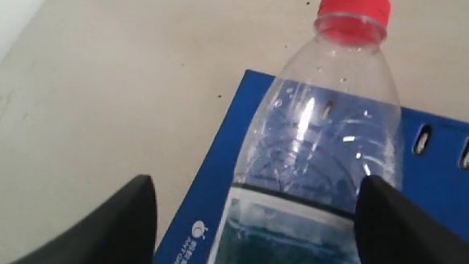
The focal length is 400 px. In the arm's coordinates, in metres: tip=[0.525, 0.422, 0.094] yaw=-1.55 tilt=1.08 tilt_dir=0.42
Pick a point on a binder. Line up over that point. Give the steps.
Binder: pixel (460, 164)
Spot straight below the gripper: (267, 209)
Offset right in the image ≈ 0.052 m
Offset up in the image ≈ 0.026 m
Image right, in the arm's axes = (cos(yaw), sin(yaw)) = (cos(-1.55), sin(-1.55)) = (0.021, -1.000)
Image up, in the arm's axes = (-sin(yaw), cos(yaw)) = (1.000, 0.021)
Move = offset right × image right + offset up × image up = 0.052 × (0.021, -1.000) + 0.026 × (1.000, 0.021) = (0.027, -0.051) m
Target = tip + move = (0.525, 0.422) + (0.027, -0.051) = (0.552, 0.371) m
Distance to move = √(0.027² + (-0.051)²) = 0.058 m
Lined up to begin with (within 0.02 m)? 0.058 ≥ 0.02, so no
